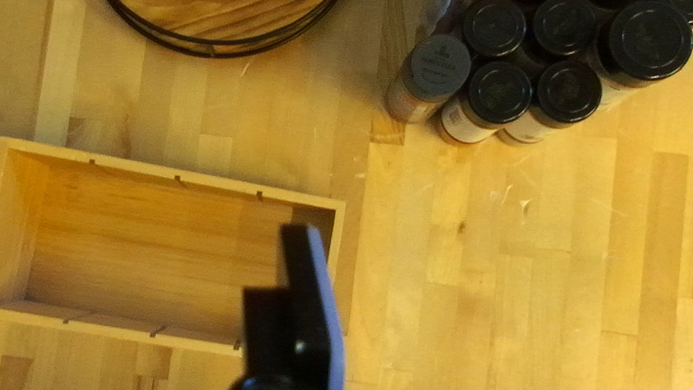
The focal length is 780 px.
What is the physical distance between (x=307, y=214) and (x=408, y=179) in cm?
9.0

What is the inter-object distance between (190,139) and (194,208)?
0.196 feet

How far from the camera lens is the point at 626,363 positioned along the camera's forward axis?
0.656m

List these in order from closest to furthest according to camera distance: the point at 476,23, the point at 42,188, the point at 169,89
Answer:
the point at 476,23
the point at 42,188
the point at 169,89

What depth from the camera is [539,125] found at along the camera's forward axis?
58.5cm

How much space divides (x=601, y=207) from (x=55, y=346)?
457 mm

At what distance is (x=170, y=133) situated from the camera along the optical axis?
0.638 metres

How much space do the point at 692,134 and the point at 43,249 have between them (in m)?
0.535

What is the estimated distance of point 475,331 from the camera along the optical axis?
0.647 metres

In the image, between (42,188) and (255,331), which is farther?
(42,188)

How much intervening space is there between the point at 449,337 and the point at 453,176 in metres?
0.131

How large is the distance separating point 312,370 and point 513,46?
482 mm

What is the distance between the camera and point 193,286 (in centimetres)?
62.0

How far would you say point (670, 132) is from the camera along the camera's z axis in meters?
0.678

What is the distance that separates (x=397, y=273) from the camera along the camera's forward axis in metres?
0.645

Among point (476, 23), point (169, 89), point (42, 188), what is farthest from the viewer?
point (169, 89)

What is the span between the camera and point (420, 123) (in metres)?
0.658

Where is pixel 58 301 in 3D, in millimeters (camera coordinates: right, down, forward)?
(-235, 88, 607)

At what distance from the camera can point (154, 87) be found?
0.640 metres

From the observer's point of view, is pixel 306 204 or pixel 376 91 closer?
pixel 306 204

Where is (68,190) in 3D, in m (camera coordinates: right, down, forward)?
(-0.228, -0.004, 0.612)

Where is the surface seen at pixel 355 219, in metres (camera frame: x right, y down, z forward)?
(0.006, 0.020, 0.646)

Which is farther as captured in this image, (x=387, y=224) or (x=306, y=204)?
(x=387, y=224)
